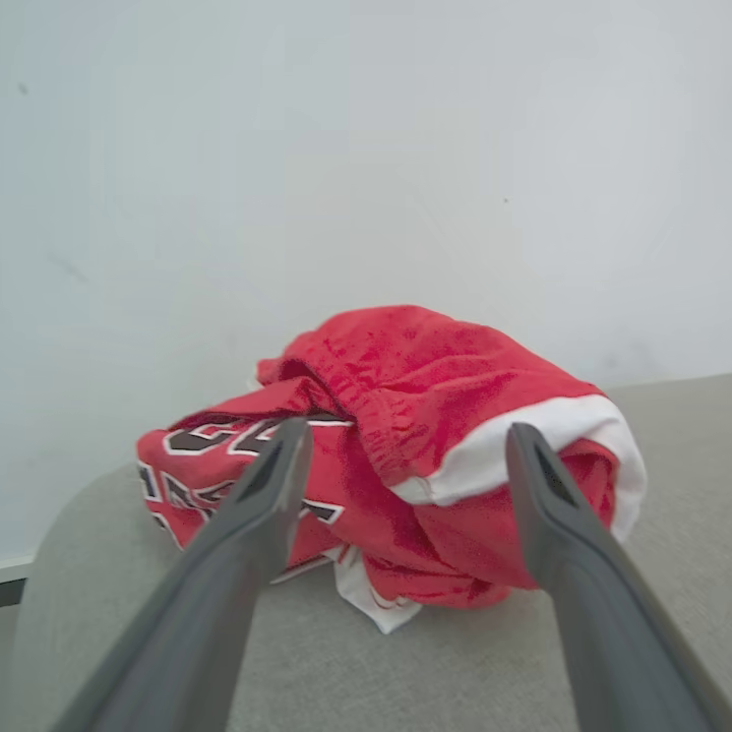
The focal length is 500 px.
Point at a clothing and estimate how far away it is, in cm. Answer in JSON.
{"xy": [426, 540], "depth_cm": 23.2}
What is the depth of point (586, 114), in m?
0.680
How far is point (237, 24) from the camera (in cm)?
47.3
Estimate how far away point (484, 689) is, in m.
0.224
